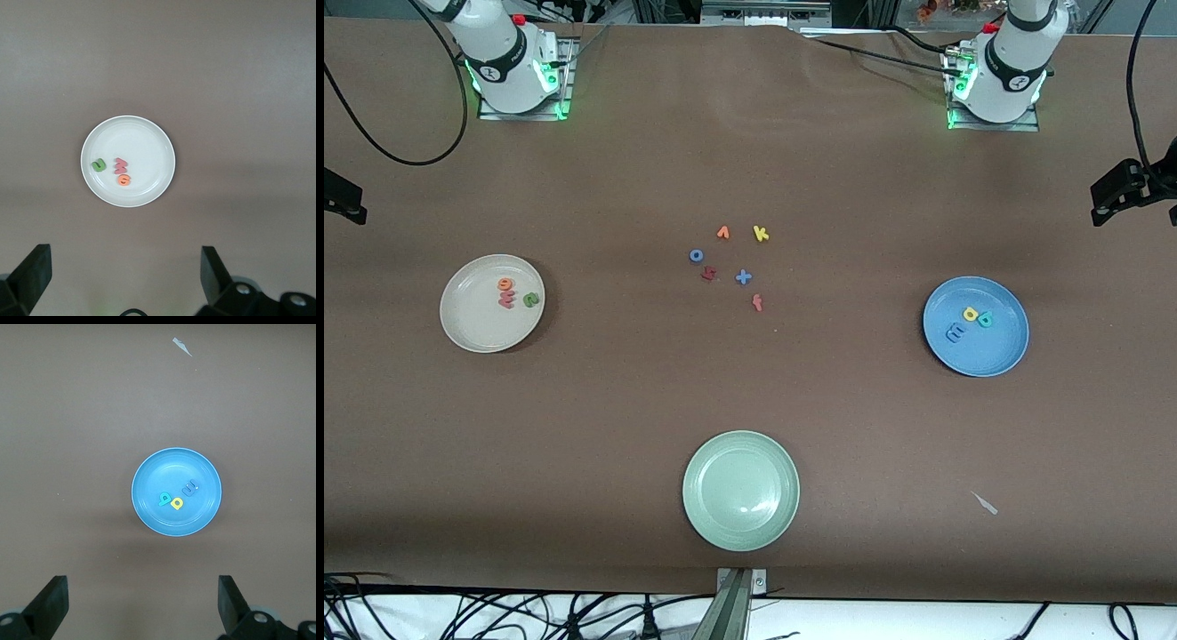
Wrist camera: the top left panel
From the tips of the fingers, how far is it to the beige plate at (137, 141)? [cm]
39.5 centimeters.
